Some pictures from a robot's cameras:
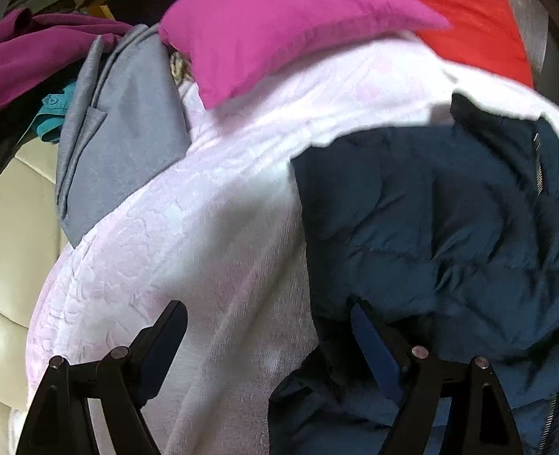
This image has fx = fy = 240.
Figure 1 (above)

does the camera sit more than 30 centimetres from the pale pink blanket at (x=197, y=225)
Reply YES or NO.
NO
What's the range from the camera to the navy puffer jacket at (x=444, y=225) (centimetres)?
12.1 centimetres
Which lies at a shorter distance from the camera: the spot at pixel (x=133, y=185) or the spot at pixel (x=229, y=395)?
The spot at pixel (x=229, y=395)
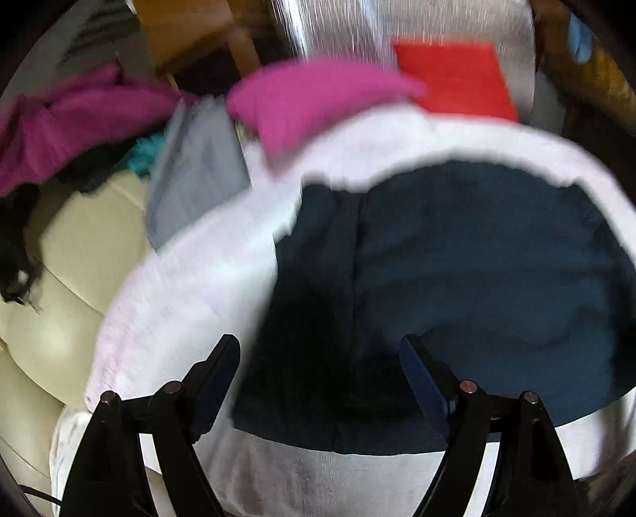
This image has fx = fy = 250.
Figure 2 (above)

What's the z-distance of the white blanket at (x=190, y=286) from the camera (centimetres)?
34.1 centimetres
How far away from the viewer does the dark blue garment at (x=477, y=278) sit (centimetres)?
15.6 centimetres
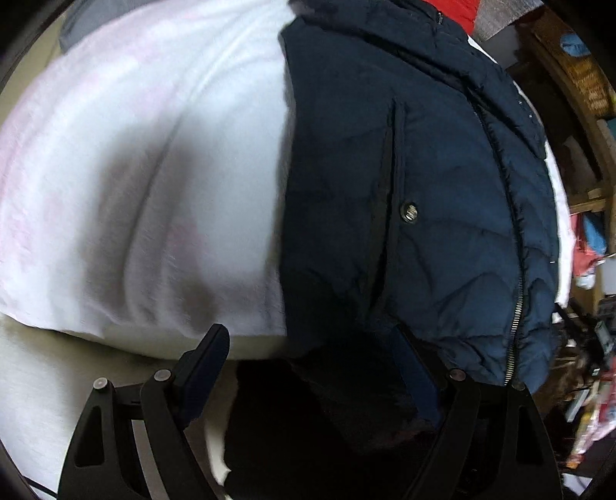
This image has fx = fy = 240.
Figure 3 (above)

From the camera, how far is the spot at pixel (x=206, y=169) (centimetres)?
11.7 centimetres
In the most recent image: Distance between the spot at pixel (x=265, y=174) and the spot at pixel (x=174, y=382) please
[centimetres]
11.2 centimetres
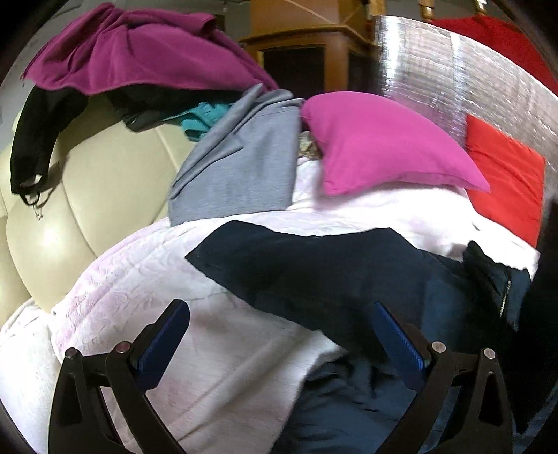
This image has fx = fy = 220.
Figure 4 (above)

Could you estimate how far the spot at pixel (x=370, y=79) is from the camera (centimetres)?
61.2 centimetres
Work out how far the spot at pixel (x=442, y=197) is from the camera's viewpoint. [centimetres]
35.3 centimetres
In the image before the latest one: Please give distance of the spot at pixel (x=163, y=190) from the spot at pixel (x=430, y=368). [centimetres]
15.5 centimetres
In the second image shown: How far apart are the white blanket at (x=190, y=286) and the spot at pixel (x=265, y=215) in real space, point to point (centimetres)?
16.9 centimetres
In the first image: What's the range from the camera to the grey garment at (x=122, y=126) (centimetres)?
28.5 centimetres
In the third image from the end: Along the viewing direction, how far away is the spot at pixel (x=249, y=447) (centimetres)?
18.2 centimetres
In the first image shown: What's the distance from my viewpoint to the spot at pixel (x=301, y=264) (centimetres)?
17.7 centimetres
